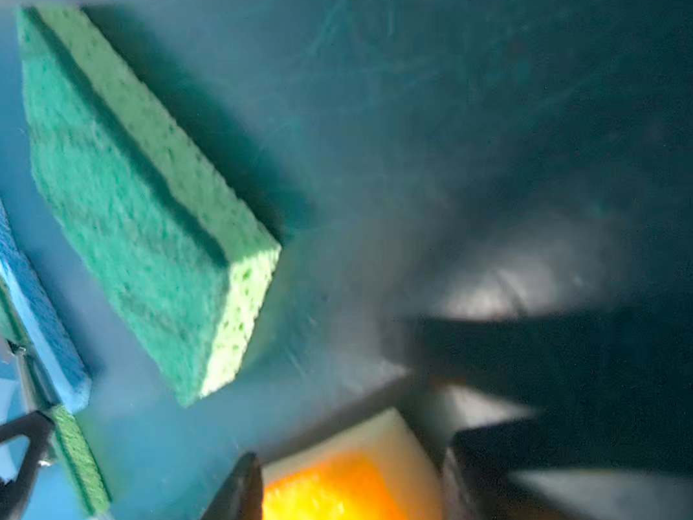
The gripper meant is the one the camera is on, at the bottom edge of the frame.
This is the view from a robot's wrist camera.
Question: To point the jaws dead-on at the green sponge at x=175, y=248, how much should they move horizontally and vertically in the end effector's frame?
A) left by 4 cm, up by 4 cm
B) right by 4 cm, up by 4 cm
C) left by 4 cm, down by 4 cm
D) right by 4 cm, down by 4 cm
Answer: A

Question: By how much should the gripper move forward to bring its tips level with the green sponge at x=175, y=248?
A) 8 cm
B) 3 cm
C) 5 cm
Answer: B

